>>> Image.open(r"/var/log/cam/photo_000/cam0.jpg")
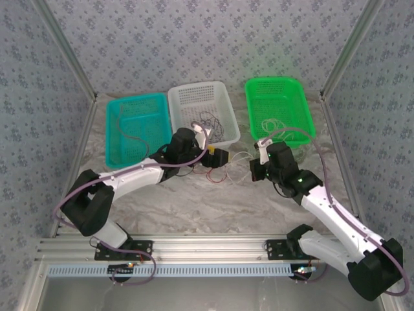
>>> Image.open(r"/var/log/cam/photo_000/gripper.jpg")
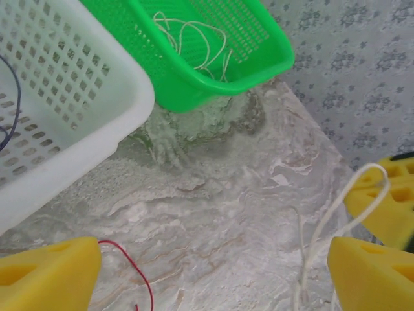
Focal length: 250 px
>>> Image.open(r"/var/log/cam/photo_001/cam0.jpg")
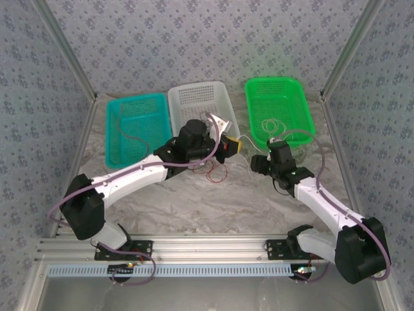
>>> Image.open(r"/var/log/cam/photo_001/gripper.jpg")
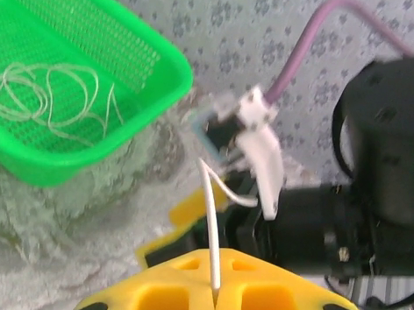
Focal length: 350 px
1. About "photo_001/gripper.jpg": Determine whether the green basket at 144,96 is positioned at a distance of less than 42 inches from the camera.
Yes.
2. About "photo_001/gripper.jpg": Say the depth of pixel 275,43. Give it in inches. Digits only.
22.8
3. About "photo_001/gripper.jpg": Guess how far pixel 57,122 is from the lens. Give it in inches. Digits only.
16.3
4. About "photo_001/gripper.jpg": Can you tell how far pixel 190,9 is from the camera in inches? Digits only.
24.3
